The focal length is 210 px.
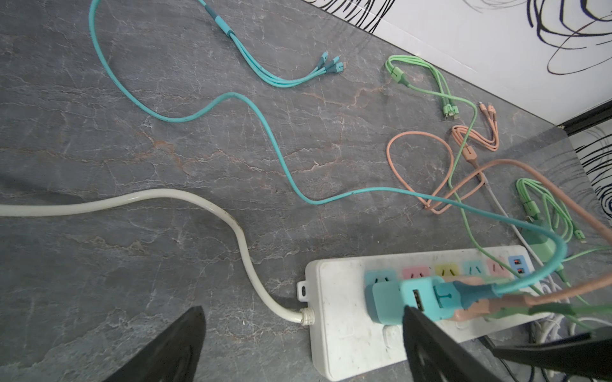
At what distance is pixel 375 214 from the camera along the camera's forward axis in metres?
0.247

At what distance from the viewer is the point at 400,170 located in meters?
0.286

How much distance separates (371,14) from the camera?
389mm

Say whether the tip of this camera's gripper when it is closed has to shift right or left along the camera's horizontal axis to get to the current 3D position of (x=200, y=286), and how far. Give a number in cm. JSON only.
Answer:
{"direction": "left", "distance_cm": 8.0}

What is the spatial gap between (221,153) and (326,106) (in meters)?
0.147

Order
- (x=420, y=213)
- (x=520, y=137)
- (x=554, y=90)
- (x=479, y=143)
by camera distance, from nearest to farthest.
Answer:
(x=420, y=213)
(x=479, y=143)
(x=520, y=137)
(x=554, y=90)

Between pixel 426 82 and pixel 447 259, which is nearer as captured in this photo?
pixel 447 259

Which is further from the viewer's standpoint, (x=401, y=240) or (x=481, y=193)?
(x=481, y=193)

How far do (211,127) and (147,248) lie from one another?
115mm

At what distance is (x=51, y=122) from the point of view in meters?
0.166

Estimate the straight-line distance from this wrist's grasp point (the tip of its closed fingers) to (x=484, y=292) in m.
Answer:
0.102

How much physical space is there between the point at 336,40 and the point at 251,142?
8.99 inches

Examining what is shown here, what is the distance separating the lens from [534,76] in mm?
470

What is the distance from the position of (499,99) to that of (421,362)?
605 millimetres

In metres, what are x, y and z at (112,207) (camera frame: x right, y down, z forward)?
(-0.144, 0.010, 0.161)

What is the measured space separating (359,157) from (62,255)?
0.901 feet

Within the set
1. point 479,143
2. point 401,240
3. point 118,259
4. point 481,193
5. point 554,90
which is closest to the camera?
point 118,259

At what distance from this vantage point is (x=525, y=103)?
1.734ft

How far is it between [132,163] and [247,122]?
10.8cm

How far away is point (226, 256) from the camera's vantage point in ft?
0.587

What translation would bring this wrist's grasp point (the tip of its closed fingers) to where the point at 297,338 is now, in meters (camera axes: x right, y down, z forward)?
(-0.006, 0.064, 0.084)

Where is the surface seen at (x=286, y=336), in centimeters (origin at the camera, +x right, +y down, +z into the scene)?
(-1.5, 11.1, 17.7)

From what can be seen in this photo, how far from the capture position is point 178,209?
17.7 centimetres

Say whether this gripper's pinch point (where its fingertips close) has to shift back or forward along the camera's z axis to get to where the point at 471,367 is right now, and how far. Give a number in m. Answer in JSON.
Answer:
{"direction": "back", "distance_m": 0.034}

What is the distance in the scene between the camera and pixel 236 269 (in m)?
0.179

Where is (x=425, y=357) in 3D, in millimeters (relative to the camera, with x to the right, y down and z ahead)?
(44, 56, 78)

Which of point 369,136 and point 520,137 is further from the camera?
point 520,137
